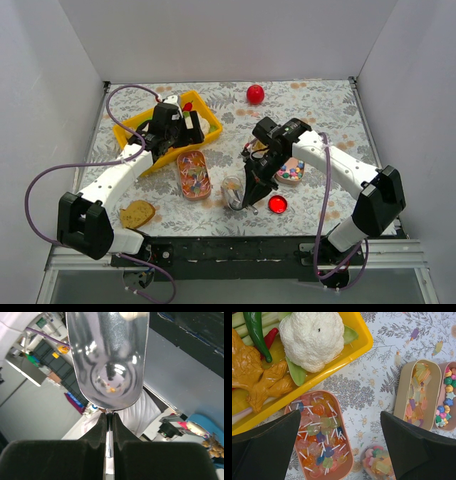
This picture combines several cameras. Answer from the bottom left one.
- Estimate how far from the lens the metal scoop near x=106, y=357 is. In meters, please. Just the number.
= 0.109
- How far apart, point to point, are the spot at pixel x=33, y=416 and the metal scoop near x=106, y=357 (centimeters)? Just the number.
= 304.7
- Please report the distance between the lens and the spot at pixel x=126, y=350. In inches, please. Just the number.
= 4.2
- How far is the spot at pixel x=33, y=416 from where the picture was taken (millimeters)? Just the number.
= 2703
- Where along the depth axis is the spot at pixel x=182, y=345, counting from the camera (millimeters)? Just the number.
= 301
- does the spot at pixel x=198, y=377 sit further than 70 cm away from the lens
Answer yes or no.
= no
